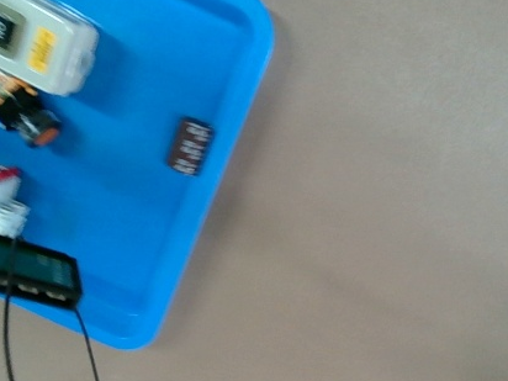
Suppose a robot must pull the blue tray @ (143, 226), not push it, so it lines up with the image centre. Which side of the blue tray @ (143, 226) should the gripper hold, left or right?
right
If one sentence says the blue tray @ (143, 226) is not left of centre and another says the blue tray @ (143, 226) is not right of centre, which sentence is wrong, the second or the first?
the first
